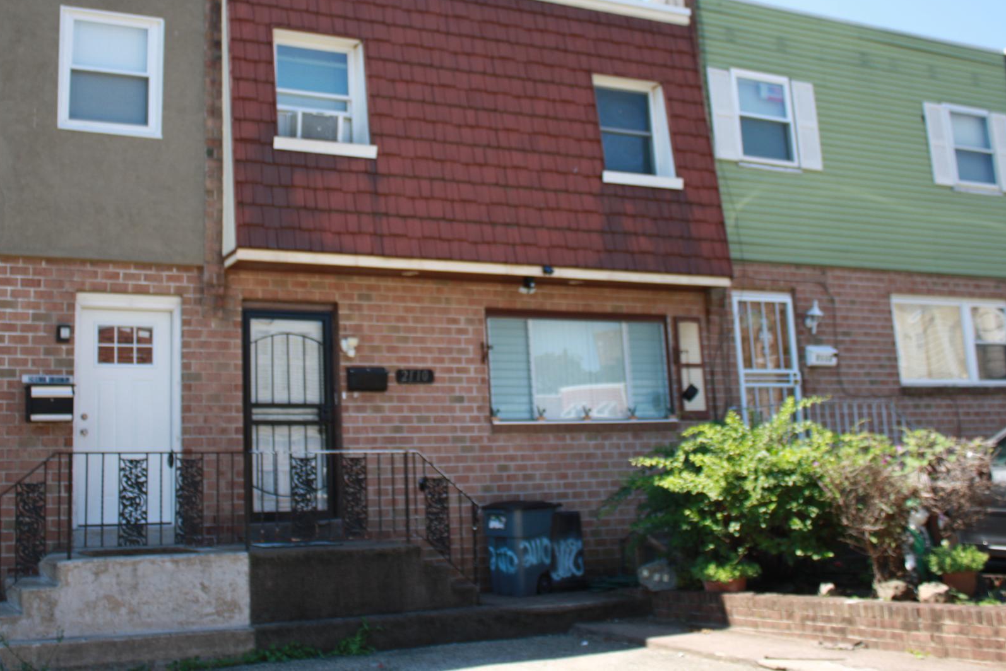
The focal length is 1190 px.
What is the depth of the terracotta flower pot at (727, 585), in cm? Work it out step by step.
Opposite edges: (703, 587), (747, 584)
Physical size ≈ 38.2 cm
Size in pixels = √((747 - 703)² + (587 - 584)²) = 44 px
Depth = focal length × physical size / size in pixels = 1190 × 38.2 / 44 = 1033.1 cm
